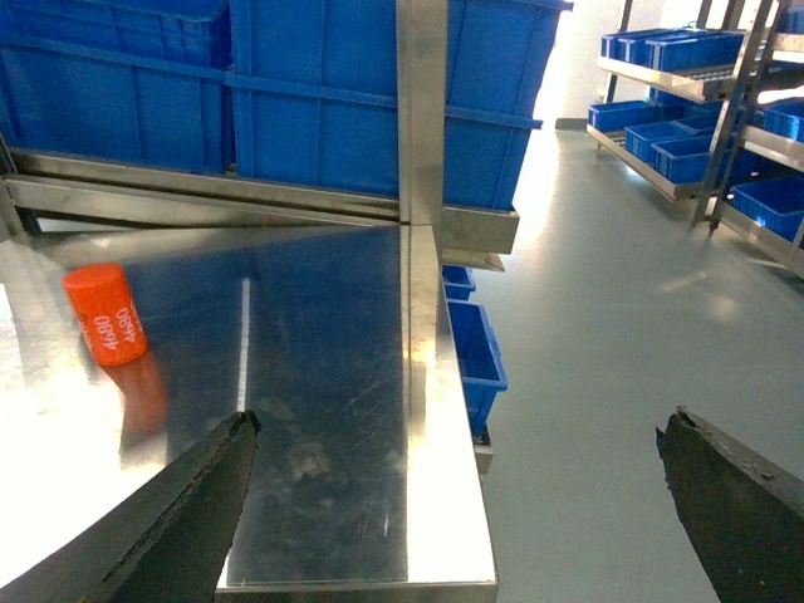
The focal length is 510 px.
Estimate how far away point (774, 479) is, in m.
0.075
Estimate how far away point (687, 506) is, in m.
0.094
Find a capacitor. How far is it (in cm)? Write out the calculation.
Position in the image: (107, 315)
Edge pixels: (88, 265), (125, 364)
Apparent size = √((125 − 88)² + (364 − 265)²) = 106 px
Physical size ≈ 9.4 cm
Distance = focal length × physical size / apparent size = 510 × 9.4 / 106 = 45.2 cm
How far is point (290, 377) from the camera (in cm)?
44.9
